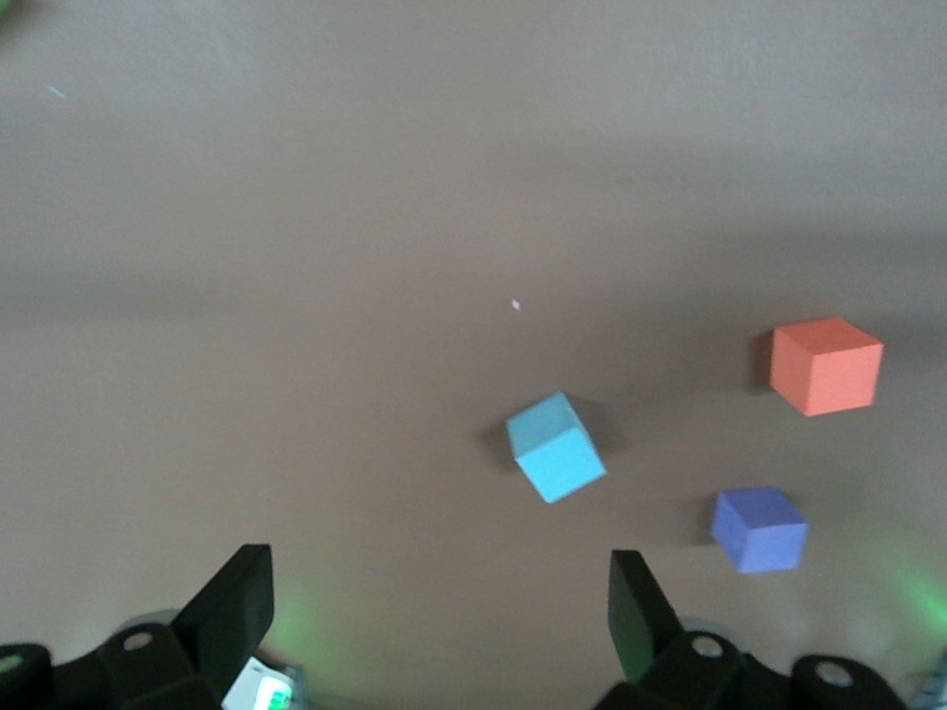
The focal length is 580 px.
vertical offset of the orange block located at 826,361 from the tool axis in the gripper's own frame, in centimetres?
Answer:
For the arm to point straight at the orange block located at 826,361, its up/down shift in the tool frame is 3.5 cm up.
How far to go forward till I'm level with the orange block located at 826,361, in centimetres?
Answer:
Still 31.4 cm.
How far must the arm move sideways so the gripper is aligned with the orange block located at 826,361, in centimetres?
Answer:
Estimate: 29.9 cm to the right.
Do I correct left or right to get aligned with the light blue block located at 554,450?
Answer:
Right.
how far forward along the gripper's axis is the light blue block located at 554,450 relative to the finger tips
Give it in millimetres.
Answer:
The light blue block located at 554,450 is 319 mm ahead.
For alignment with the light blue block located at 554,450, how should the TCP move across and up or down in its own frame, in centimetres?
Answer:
To center the light blue block located at 554,450 on the tool axis, the gripper moves 7.4 cm to the right and 4.1 cm down.
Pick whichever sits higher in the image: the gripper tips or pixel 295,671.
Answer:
The gripper tips are higher in the image.
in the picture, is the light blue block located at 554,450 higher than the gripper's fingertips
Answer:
Yes.
